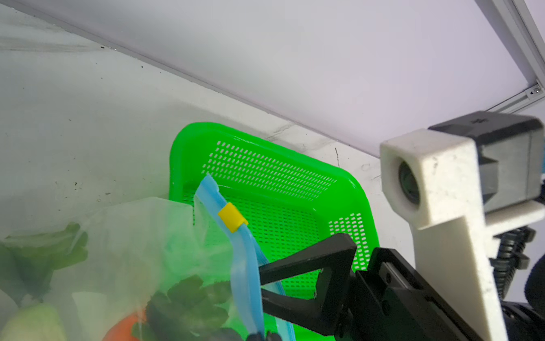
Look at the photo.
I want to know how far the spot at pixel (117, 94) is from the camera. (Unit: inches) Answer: Close to 16.0 in.
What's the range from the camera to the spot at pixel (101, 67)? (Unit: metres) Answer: Maybe 0.409 m.
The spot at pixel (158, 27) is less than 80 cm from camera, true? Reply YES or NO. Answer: YES.
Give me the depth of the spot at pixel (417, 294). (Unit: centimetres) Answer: About 13.2 cm.
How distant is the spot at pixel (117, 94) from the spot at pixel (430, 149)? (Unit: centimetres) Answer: I'd say 42.8 cm.
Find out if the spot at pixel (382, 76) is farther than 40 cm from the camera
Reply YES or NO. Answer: YES.
